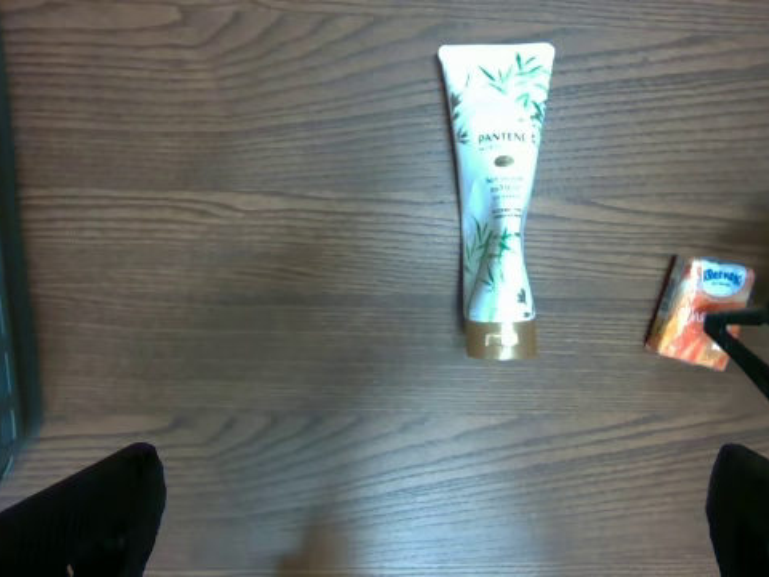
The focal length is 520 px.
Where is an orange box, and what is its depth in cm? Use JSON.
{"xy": [707, 282], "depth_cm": 36.7}
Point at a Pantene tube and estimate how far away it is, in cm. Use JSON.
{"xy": [497, 74], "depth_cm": 34.4}
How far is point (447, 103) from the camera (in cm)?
36.7
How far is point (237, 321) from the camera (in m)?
0.374
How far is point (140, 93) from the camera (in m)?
0.352
